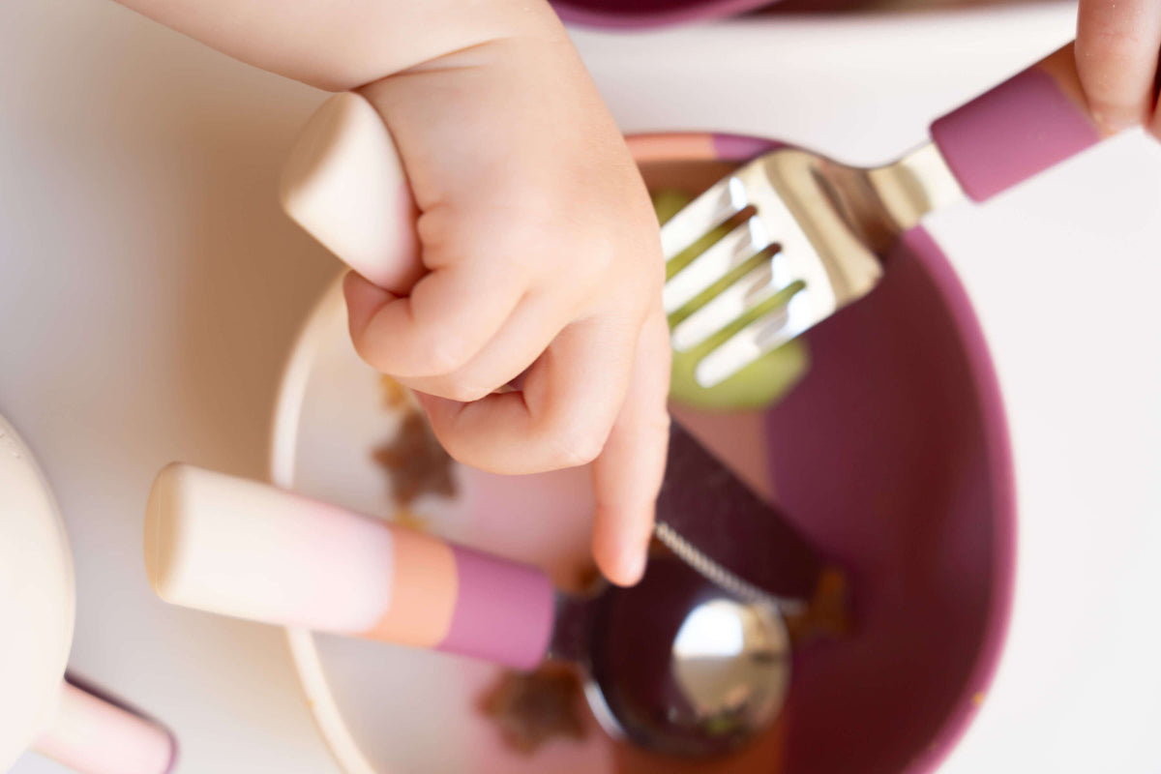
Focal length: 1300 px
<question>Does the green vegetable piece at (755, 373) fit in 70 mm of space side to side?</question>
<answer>yes</answer>
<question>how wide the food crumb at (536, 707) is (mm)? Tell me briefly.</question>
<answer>About 19 mm across.</answer>
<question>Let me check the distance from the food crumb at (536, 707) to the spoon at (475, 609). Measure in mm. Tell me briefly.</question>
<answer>Around 34 mm, point to point.</answer>
